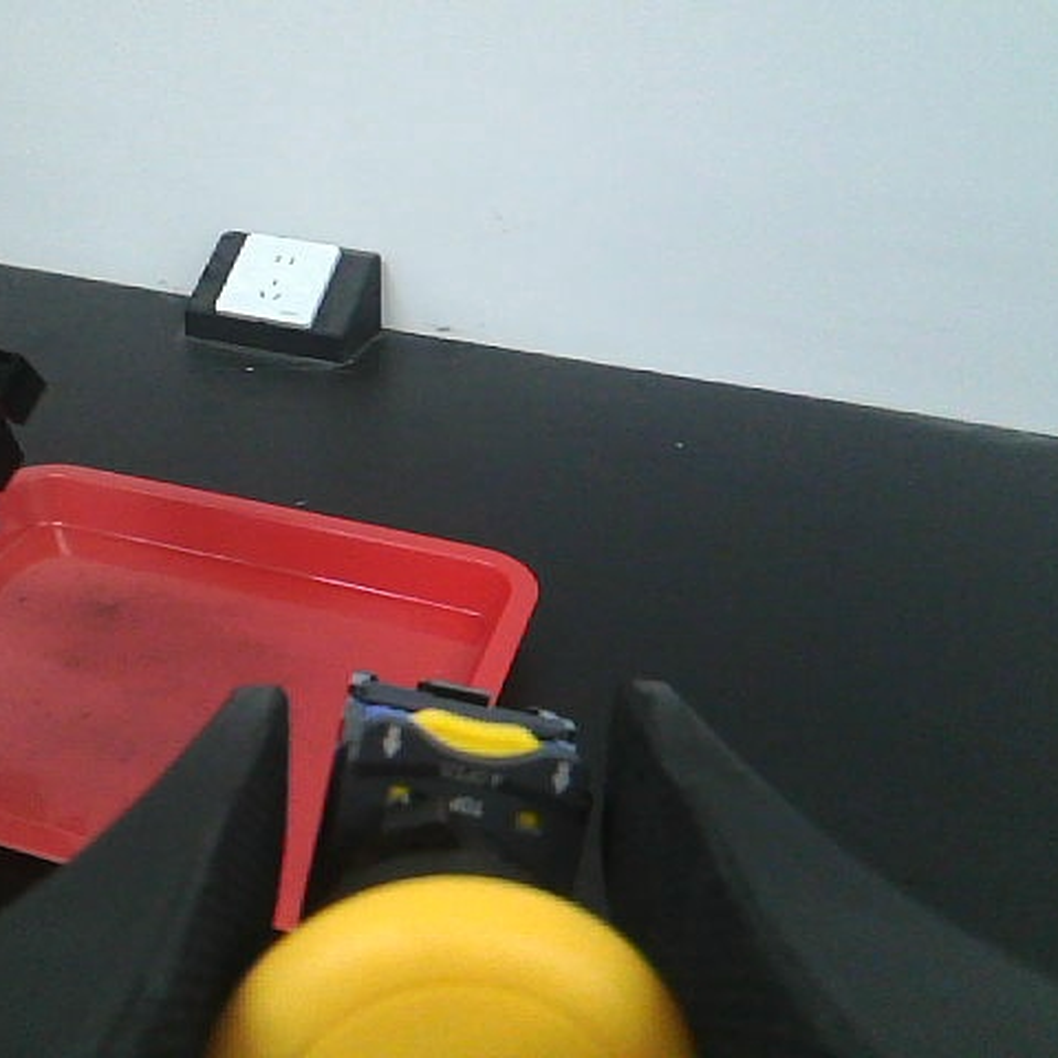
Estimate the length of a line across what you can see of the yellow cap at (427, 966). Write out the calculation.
Real size ≈ 3.1 cm
Edges: (256, 966), (649, 966)
Apparent size = 649 − 256 = 393 px
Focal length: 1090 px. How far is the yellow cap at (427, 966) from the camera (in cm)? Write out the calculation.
Depth = focal length × real size / apparent size = 1090 × 3.1 / 393 = 8.6 cm
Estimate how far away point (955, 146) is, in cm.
77.2
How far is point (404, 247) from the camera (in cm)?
93.2
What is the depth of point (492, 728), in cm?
11.3
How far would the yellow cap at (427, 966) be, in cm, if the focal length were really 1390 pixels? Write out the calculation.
Depth = focal length × real size / apparent size = 1390 × 3.1 / 393 = 11.0 cm
